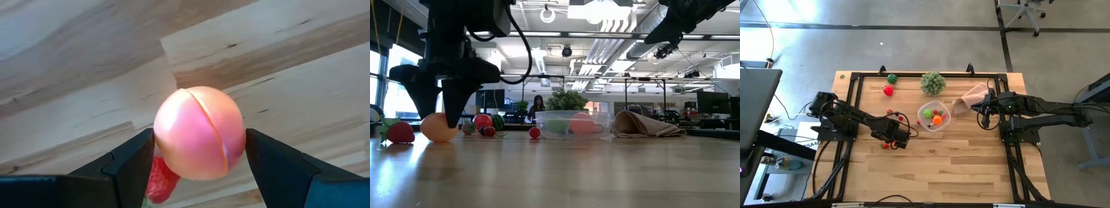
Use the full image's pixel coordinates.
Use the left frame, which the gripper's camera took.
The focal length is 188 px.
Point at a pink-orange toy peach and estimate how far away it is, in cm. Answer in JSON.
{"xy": [199, 140], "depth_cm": 9.2}
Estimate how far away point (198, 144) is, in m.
0.09
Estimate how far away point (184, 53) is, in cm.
11.6
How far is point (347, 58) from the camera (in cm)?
11.9
